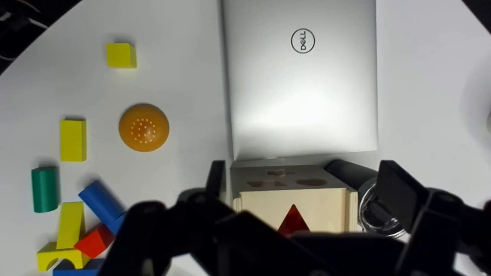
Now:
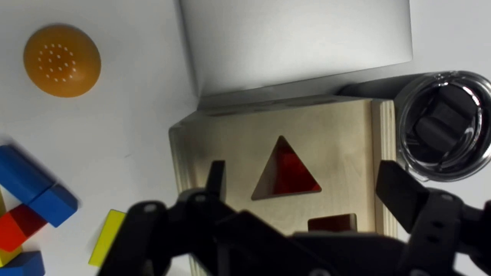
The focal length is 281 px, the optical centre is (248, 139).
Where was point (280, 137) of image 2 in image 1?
[293, 205]
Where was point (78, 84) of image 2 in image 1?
[153, 144]
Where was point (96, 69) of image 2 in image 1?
[166, 134]
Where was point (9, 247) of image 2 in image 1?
[92, 254]
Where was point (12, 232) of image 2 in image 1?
[95, 243]
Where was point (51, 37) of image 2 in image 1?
[142, 114]
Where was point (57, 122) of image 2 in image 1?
[132, 167]
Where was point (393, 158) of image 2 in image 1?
[355, 224]
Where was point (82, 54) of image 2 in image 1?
[161, 126]
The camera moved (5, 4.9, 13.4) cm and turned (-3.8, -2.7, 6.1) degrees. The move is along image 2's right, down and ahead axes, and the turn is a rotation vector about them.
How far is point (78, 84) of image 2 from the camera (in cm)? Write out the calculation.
Same point in image 1: (153, 144)
Lens distortion: small
Without the rotation = (153, 144) rotated by (3.8, 2.7, -6.1) degrees = (168, 135)
Disparity in x = 168 - 78 = 90 px
Pixels from centre = 168 - 248 = -80 px
Depth = (focal length · move right - pixels from centre · move ahead) / disparity = (281 · 5 - (-80) · 13.4) / 90 = (1405 - (-1072)) / 90 = 2477 / 90 = 27.5 cm
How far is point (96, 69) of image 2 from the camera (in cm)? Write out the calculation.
Same point in image 1: (166, 134)
Lens distortion: small
Without the rotation = (166, 134) rotated by (3.8, 2.7, -6.1) degrees = (179, 123)
Disparity in x = 179 - 96 = 83 px
Pixels from centre = 179 - 248 = -69 px
Depth = (focal length · move right - pixels from centre · move ahead) / disparity = (281 · 5 - (-69) · 13.4) / 83 = (1405 - (-924.6)) / 83 = 2329.6 / 83 = 28.1 cm
